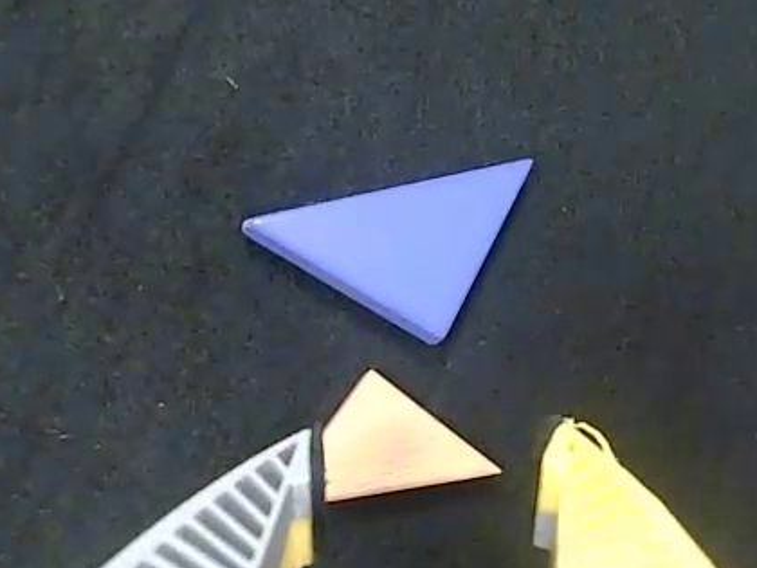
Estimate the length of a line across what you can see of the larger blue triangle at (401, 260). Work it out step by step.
Actual size ≈ 3.4 cm
Edges: (386, 189), (418, 339)
Size in pixels = sqrt((418 - 386)^2 + (339 - 189)^2) = 153 px
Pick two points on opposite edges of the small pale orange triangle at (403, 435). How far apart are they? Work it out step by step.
Actual size ≈ 2.2 cm
Edges: (395, 386), (412, 489)
Size in pixels = sqrt((412 - 395)^2 + (489 - 386)^2) = 104 px
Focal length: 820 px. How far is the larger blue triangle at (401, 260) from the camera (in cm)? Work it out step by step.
Distance from the camera = focal length * actual size / size in pixels = 820 * 3.4 / 153 = 18.2 cm
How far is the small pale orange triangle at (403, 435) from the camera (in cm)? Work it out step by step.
Distance from the camera = focal length * actual size / size in pixels = 820 * 2.2 / 104 = 17.3 cm
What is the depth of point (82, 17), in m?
0.178
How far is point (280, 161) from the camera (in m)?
0.182
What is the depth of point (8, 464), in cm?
15.6
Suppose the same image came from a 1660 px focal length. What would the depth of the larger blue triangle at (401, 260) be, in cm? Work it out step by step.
Distance from the camera = focal length * actual size / size in pixels = 1660 * 3.4 / 153 = 36.9 cm
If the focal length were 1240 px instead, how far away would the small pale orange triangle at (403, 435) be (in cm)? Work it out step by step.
Distance from the camera = focal length * actual size / size in pixels = 1240 * 2.2 / 104 = 26.2 cm
